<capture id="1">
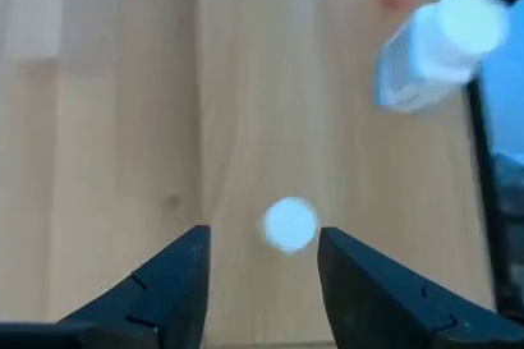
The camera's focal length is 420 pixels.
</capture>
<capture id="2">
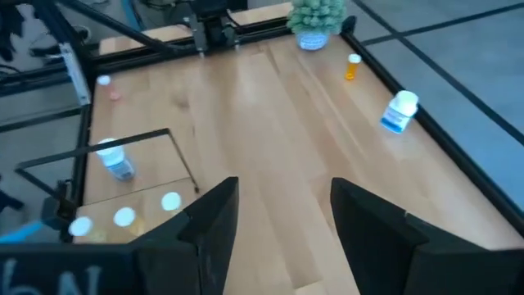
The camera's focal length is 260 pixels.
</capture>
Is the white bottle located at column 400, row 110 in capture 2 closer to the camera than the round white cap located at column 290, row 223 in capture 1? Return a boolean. False
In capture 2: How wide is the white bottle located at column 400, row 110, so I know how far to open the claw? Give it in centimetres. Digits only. 5.4
